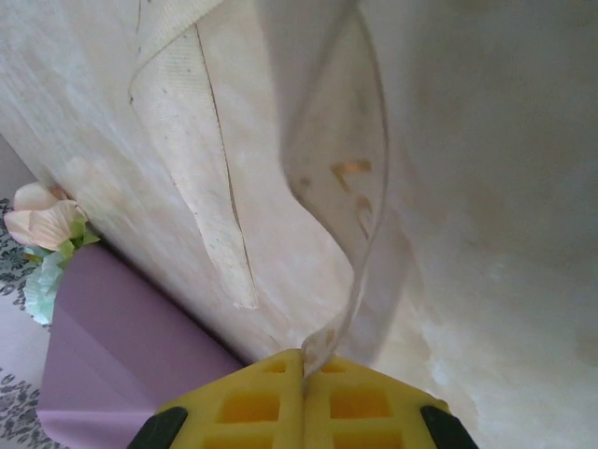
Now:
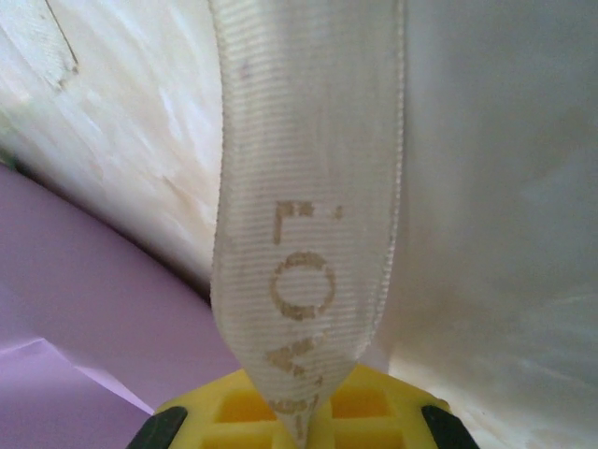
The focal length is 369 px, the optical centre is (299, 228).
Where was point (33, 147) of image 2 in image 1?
[154, 265]
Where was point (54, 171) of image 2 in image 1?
[162, 277]
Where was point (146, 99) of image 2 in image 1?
[278, 322]
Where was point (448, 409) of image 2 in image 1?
on the gripper
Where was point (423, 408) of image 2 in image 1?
on the gripper
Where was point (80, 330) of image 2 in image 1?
hidden
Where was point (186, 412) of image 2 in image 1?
on the gripper
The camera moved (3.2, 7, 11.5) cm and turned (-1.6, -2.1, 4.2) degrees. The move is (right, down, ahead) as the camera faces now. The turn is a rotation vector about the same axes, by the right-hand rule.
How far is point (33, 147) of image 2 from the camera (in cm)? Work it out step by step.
In image 1: (154, 265)
Lens distortion: small
Corrected for the turn = (154, 265) rotated by (1.6, 2.1, -4.2) degrees = (172, 264)
Disparity in x = 172 - 33 = 139 px
Pixels from centre = 172 - 299 = -127 px
Depth = (focal length · move right - pixels from centre · move ahead) / disparity = (369 · 3.2 - (-127) · 11.5) / 139 = (1180.8 - (-1460.5)) / 139 = 2641.3 / 139 = 19.0 cm
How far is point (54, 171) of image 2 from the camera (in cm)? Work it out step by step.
In image 1: (162, 277)
Lens distortion: small
Corrected for the turn = (162, 277) rotated by (1.6, 2.1, -4.2) degrees = (181, 275)
Disparity in x = 181 - 54 = 127 px
Pixels from centre = 181 - 299 = -118 px
Depth = (focal length · move right - pixels from centre · move ahead) / disparity = (369 · 3.2 - (-118) · 11.5) / 127 = (1180.8 - (-1357)) / 127 = 2537.8 / 127 = 20.0 cm
